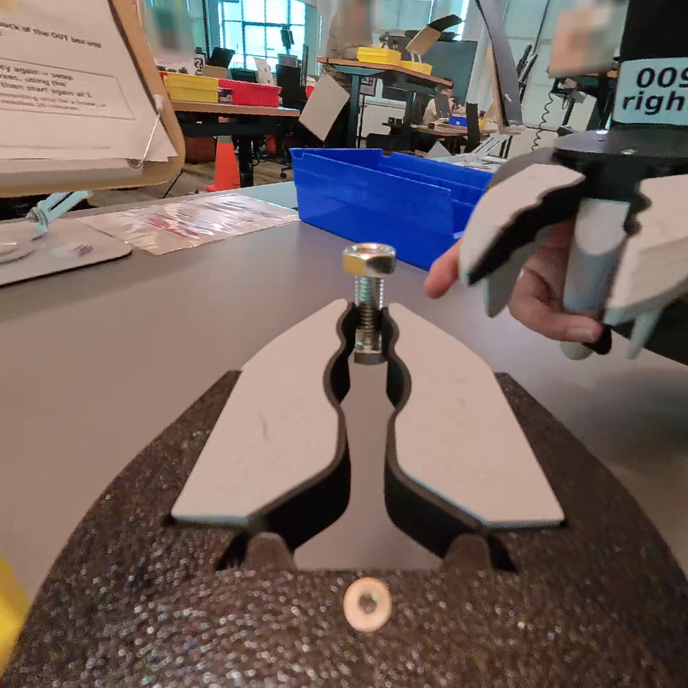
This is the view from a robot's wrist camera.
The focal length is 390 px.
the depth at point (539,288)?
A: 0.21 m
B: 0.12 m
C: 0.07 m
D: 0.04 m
A

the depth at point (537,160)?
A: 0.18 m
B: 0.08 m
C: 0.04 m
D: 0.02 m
A

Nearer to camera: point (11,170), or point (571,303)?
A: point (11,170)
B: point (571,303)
B

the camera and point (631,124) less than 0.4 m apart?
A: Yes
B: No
A

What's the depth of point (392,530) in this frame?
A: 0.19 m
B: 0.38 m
A

